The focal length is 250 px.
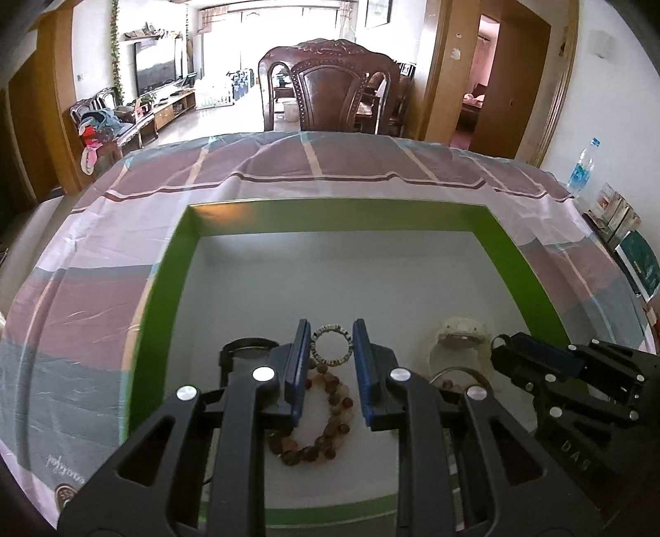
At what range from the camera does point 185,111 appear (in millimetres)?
3350

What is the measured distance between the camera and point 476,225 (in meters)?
0.23

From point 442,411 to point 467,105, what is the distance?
4692mm

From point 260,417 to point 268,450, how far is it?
0.10 meters

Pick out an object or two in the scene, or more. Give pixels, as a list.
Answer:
- striped tablecloth (83,298)
- silvery studded ring (333,346)
- brown bead bracelet (325,417)

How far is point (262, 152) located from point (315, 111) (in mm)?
422

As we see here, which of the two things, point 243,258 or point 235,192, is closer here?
point 243,258

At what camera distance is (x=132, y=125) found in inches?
74.60

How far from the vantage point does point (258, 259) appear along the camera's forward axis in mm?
227

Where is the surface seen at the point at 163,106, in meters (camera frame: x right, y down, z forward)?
(-2.446, -2.278, 2.585)

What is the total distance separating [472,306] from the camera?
0.714 feet

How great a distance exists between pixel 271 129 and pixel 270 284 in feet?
2.31

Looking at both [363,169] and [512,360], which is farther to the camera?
[363,169]

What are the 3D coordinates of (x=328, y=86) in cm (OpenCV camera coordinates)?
(-0.7, -55.1, 66.1)

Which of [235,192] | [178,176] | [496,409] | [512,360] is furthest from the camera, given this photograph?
[178,176]

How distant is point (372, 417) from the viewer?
0.217ft

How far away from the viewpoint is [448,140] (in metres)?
1.85

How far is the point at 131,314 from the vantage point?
18.3 cm
